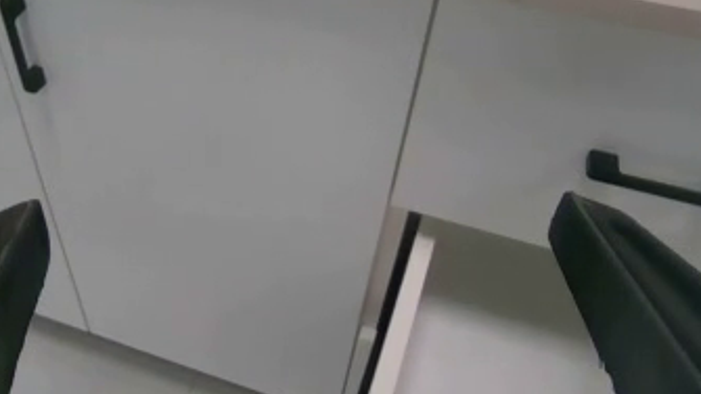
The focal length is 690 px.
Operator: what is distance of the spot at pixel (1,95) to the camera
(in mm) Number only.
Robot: 648
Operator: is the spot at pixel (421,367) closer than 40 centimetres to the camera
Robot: no
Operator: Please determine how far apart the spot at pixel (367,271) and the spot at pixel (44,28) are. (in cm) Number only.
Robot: 37.7
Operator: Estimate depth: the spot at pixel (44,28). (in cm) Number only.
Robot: 57.5
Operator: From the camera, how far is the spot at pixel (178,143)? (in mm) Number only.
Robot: 633
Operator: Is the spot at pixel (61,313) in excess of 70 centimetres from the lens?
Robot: yes
